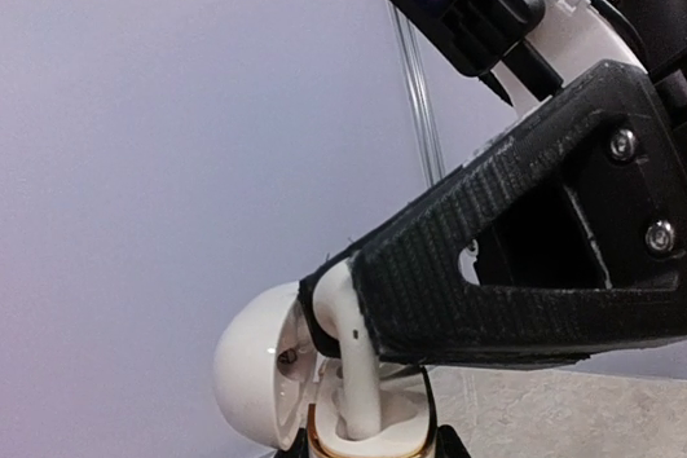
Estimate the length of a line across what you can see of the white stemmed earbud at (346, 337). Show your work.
Real size ≈ 2.7 cm
Edge pixels: (329, 270), (372, 436)
Size in the image = √((372 - 329)² + (436 - 270)²) = 171 px
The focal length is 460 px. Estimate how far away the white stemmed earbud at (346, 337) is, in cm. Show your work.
Depth = focal length × real size / size in the image = 460 × 2.7 / 171 = 7.3 cm
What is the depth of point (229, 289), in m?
0.645
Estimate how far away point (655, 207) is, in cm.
8.2
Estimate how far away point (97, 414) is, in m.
0.499
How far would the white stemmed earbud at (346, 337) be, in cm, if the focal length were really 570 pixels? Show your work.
Depth = focal length × real size / size in the image = 570 × 2.7 / 171 = 9.0 cm
